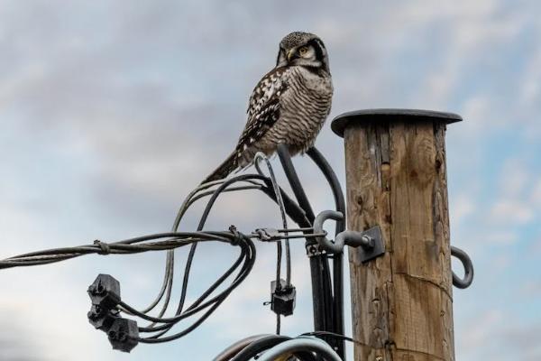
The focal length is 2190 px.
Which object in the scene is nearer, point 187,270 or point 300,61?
point 187,270

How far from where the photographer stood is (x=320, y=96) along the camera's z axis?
54.1ft

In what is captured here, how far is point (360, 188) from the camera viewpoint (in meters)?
9.53

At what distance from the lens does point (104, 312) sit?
340 inches

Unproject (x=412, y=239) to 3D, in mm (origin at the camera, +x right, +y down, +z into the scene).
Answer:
(605, 251, 9344)

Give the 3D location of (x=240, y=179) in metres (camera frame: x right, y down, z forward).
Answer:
(-0.15, -0.01, 10.84)

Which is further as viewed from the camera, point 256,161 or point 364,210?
point 256,161

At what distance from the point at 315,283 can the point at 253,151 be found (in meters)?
5.94

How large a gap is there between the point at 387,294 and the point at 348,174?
72 cm

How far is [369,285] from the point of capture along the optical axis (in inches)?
369

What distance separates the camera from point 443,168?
969 cm

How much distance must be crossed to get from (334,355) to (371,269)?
0.55 metres

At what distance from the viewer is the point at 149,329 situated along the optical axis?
9.28 metres

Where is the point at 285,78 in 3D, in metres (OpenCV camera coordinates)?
(0.11, -0.76, 16.50)

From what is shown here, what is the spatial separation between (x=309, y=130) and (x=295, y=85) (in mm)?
378

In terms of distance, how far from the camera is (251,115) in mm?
16531

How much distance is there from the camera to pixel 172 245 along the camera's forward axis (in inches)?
344

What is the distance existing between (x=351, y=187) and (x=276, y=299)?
40.2 inches

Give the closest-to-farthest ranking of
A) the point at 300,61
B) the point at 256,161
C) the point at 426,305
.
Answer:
the point at 426,305, the point at 256,161, the point at 300,61

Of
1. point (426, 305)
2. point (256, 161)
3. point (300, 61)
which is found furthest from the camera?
point (300, 61)

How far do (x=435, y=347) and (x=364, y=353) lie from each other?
12.1 inches

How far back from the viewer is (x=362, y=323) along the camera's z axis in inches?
368

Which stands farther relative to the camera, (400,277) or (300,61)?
(300,61)
